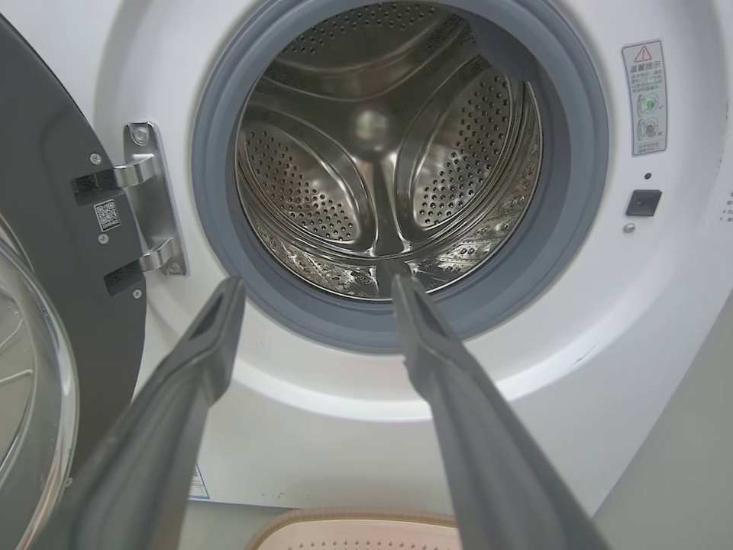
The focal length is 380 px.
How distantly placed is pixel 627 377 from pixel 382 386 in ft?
0.802

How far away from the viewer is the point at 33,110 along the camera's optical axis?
0.646 ft

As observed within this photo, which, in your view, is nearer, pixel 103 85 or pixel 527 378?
pixel 103 85

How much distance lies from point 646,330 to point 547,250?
0.403 ft

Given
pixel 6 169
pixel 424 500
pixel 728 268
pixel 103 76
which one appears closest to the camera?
pixel 6 169

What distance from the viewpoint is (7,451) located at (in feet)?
0.735

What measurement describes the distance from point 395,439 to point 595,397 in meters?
0.215

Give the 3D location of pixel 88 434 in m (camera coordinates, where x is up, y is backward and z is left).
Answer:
(-0.126, -0.272, 0.217)

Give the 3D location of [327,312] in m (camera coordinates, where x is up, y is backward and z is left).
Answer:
(-0.041, -0.411, 0.043)

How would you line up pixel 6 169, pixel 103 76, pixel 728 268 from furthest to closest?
pixel 728 268
pixel 103 76
pixel 6 169

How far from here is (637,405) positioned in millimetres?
418

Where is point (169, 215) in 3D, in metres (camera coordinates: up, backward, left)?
(0.053, -0.319, 0.177)

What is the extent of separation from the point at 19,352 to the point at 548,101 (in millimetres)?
432

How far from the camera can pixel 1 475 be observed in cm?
21.6

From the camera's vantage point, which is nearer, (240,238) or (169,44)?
(169,44)

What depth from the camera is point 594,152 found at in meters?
0.302

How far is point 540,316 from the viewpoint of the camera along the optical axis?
0.384m

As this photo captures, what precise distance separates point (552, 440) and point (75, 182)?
521mm

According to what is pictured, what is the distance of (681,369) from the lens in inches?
15.43

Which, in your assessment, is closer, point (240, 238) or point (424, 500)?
point (240, 238)

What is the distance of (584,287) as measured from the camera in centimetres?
36.7

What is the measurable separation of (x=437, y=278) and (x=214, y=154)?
28.3 centimetres

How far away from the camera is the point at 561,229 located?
1.101 feet
